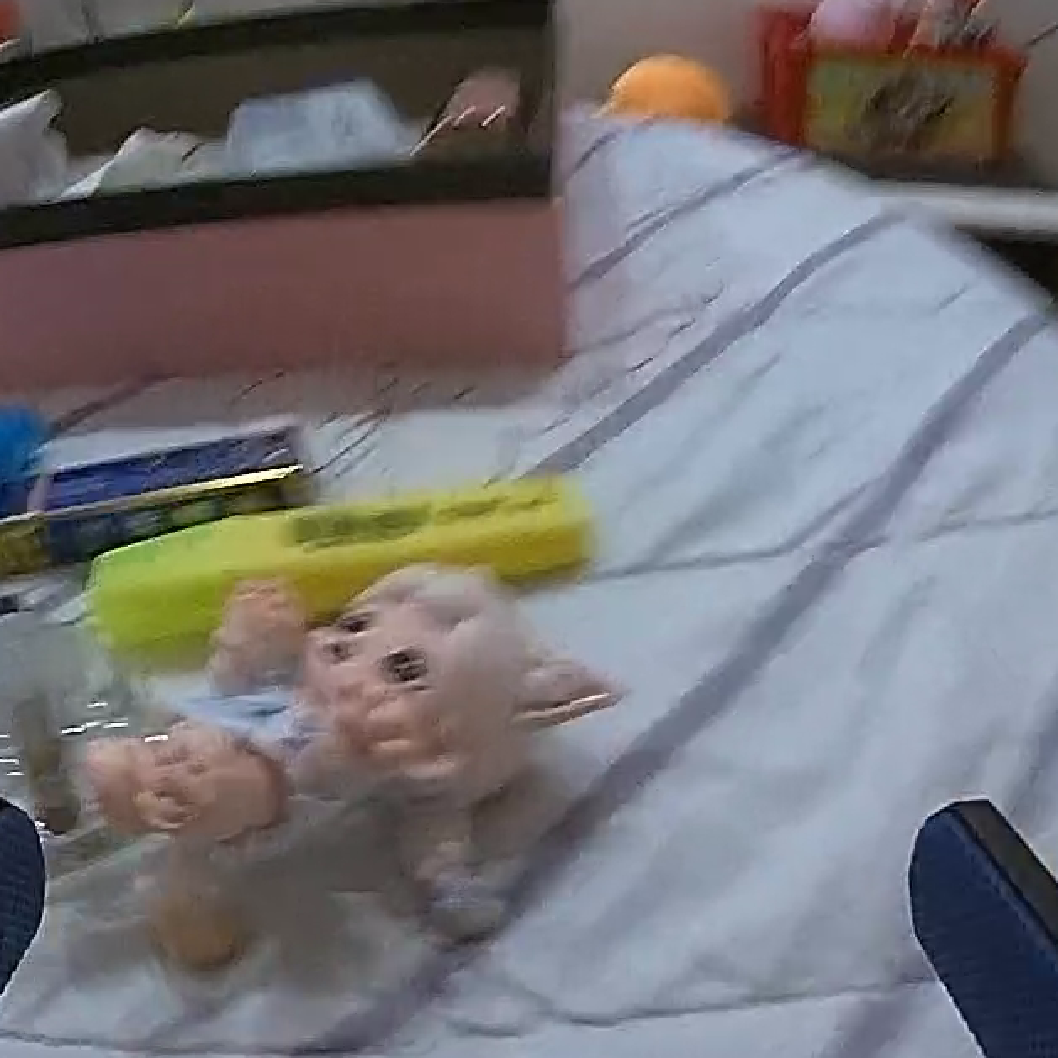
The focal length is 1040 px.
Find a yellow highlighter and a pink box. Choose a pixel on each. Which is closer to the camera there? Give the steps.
Yellow highlighter: pixel (158, 596), depth ≈ 20.1 cm
Pink box: pixel (429, 261), depth ≈ 26.3 cm
Depths: 20.1 < 26.3
Closer to the camera: yellow highlighter
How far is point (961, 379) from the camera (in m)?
0.247
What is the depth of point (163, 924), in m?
0.148
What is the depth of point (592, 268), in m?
0.314
